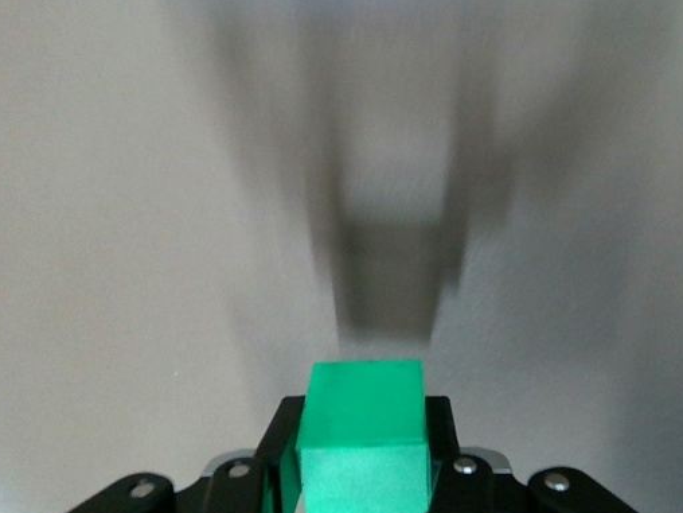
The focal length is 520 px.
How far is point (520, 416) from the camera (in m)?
0.212
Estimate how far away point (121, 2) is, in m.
0.147
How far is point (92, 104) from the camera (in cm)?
16.1
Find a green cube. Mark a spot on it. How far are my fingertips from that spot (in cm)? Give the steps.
Where the fingertips would meet: pixel (365, 423), depth: about 16.4 cm
Green cube: pixel (362, 436), depth: about 13.4 cm
Forward = object depth - fingertip depth = 13.4 - 16.4 = -3.0 cm
Right of the fingertips: about 0.1 cm
Down from the fingertips: about -0.7 cm
Total distance = sqrt(forward^2 + right^2 + down^2) = sqrt((-3.0)^2 + 0.1^2 + (-0.7)^2) = 3.1 cm
